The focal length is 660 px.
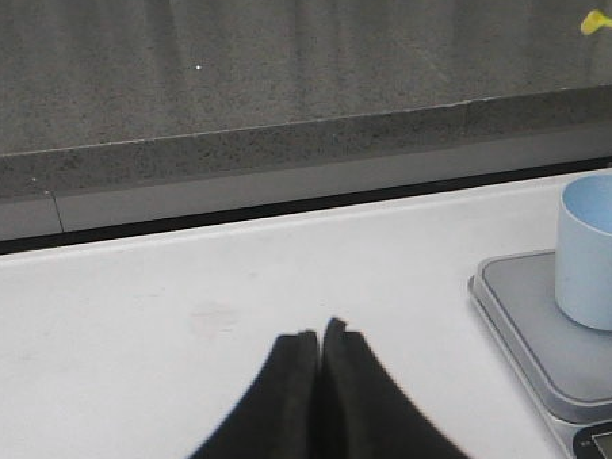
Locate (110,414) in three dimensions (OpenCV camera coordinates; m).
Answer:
(-0.128, 0.121, 0.439)

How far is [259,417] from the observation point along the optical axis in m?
0.090

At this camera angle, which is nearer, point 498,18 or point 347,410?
point 347,410

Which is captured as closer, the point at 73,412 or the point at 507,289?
the point at 73,412

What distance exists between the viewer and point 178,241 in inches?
23.64

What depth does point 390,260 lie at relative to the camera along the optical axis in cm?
56.7

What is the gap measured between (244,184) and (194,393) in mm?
222

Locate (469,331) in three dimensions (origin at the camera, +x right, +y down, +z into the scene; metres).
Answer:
(0.121, 0.075, 0.492)

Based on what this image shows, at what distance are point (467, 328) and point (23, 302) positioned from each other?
34.9 cm

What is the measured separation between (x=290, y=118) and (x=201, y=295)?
17.4 centimetres

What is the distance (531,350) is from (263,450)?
1.246 ft

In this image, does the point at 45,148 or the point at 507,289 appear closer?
the point at 507,289

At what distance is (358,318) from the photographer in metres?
0.508

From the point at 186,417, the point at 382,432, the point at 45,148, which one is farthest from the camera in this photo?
the point at 45,148

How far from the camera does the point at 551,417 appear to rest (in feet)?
1.322

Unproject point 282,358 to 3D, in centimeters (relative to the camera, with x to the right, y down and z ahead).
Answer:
(-0.4, 2.2, 11.2)

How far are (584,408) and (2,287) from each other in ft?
1.471

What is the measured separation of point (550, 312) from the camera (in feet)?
1.485

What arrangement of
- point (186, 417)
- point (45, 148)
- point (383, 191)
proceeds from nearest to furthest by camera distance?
point (186, 417) < point (45, 148) < point (383, 191)

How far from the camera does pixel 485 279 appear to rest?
485 mm

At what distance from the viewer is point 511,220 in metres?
0.612

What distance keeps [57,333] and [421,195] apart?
352 mm

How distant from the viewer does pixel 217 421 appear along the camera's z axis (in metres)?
0.433
